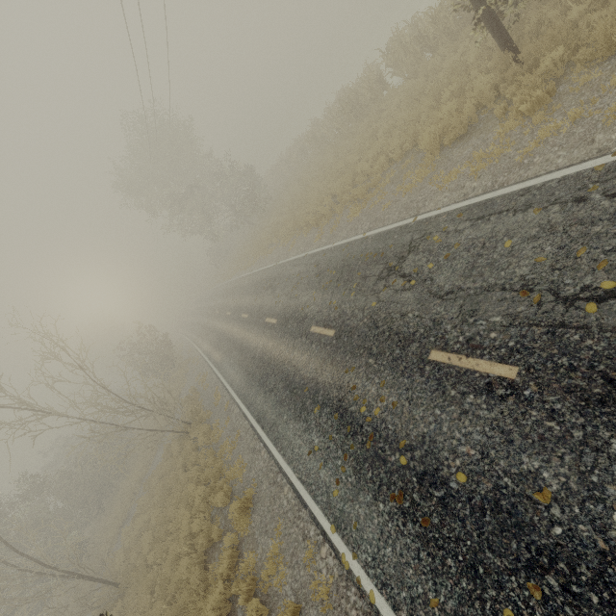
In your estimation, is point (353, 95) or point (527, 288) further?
point (353, 95)

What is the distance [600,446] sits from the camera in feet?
10.3

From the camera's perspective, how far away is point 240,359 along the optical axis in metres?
15.1

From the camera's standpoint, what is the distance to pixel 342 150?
59.5 ft

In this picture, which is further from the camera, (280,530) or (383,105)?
(383,105)

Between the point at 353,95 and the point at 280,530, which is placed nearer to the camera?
the point at 280,530

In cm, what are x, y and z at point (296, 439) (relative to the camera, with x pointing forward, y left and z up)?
(783, 28, -334)

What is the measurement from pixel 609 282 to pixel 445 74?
10423mm

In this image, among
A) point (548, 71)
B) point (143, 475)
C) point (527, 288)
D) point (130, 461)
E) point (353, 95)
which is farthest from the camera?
point (130, 461)

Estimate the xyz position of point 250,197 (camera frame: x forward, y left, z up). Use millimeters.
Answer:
(30109, 5598, 10774)

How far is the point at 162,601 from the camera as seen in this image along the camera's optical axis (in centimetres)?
976

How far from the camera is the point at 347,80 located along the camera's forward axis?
113 ft

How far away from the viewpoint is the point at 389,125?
13695mm

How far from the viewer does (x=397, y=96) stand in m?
14.4

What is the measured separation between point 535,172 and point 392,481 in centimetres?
619

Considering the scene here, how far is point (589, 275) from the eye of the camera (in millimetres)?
4008

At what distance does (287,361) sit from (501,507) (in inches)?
292

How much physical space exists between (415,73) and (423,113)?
4805 mm

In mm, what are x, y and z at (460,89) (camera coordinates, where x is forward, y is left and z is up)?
(9789, -4849, 6959)

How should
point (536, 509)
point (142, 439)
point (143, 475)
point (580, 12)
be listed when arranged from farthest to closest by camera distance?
1. point (143, 475)
2. point (142, 439)
3. point (580, 12)
4. point (536, 509)

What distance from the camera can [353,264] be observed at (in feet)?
32.4

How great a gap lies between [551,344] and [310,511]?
17.7 ft
